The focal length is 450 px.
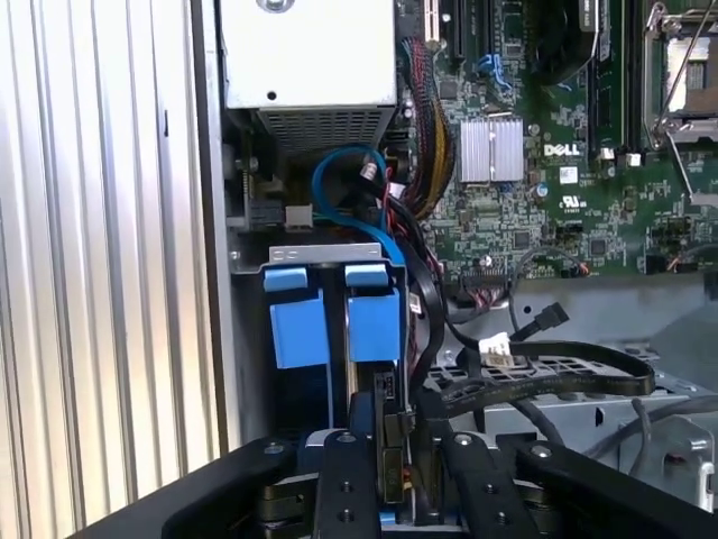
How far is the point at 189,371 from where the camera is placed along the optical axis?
0.33 meters

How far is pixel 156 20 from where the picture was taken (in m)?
0.31

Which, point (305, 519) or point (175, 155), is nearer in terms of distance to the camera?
point (305, 519)

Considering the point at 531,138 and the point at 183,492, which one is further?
the point at 531,138

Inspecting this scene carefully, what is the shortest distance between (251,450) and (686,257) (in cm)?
35.0

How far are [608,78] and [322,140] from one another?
21.3 centimetres

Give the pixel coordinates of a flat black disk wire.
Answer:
(541, 386)

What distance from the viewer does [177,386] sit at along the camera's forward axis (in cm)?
32.9

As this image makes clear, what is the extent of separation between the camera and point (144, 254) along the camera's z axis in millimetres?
321

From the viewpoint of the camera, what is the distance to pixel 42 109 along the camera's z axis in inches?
12.17

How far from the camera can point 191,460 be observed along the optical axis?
33.3 centimetres

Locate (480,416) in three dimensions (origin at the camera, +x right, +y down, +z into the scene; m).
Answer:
(0.066, 0.077, 0.241)

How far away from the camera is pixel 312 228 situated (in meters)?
0.23

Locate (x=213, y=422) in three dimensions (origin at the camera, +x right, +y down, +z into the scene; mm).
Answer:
(-110, 112, 332)

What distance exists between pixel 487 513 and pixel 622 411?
207 mm

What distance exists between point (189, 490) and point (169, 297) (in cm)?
25.6

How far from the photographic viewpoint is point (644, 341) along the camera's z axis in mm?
343

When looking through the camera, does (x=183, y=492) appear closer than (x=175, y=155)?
Yes
